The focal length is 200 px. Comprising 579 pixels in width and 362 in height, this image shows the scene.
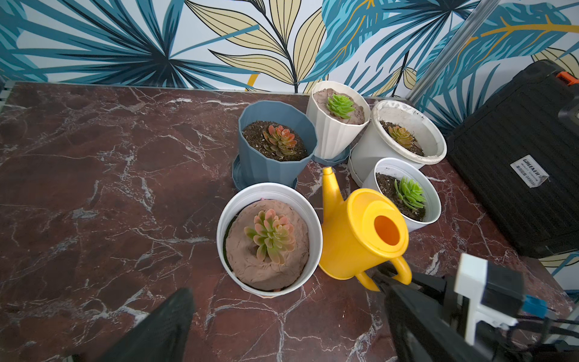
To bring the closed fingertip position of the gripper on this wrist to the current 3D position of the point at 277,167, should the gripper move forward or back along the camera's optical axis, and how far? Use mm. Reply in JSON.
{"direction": "forward", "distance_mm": 211}

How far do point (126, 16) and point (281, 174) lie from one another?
1.383ft

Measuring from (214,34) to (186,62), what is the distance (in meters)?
0.09

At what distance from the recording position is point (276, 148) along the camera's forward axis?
343mm

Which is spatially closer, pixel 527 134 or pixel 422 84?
pixel 527 134

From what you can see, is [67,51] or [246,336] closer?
[246,336]

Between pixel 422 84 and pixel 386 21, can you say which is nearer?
pixel 386 21

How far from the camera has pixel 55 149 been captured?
34.5 cm

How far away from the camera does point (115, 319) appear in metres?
0.26

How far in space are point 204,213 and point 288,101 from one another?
385 millimetres

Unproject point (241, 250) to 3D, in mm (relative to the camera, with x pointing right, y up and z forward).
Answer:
(-61, -83, 255)

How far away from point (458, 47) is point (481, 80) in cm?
13.5

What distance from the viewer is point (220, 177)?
15.87 inches

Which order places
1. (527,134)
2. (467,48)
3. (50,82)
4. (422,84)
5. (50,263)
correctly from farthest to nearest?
(422,84) → (467,48) → (527,134) → (50,82) → (50,263)

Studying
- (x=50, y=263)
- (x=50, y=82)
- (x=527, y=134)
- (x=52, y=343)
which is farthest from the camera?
(x=527, y=134)

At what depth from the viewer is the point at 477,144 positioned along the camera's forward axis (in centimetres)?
58.0

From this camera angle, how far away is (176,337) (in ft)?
0.27

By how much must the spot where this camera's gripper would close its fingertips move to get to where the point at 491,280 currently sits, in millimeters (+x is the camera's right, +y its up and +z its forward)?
(187, -37, 92)

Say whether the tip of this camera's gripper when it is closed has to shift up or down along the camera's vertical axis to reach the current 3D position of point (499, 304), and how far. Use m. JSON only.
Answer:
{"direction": "down", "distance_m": 0.056}

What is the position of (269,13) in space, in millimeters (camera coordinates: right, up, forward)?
(-46, 357, 464)

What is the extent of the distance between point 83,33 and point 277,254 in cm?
53.6

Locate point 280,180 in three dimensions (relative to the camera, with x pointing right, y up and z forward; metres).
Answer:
(-0.016, -0.001, 0.341)

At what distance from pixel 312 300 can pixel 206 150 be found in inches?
13.30

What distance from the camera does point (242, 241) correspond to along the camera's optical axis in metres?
0.26

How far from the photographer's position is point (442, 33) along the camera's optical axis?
666mm

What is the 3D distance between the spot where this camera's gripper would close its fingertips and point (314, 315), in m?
0.28

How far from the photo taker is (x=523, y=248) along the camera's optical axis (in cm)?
50.9
